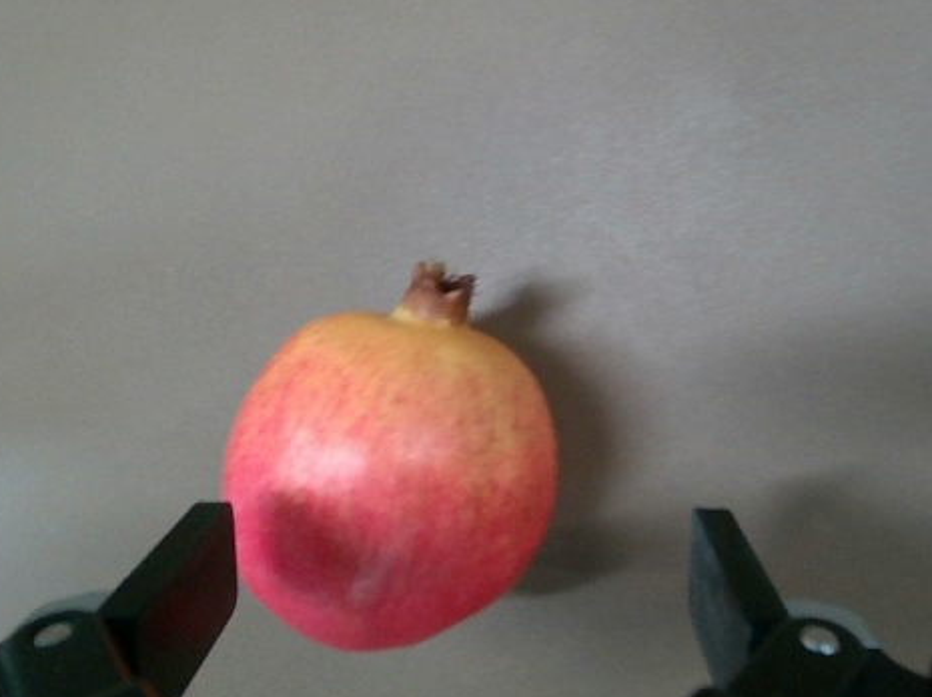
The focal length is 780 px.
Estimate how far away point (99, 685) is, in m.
0.10
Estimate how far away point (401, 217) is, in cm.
23.0
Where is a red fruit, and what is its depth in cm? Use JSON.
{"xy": [391, 469], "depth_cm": 15.2}
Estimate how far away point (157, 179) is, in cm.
26.5
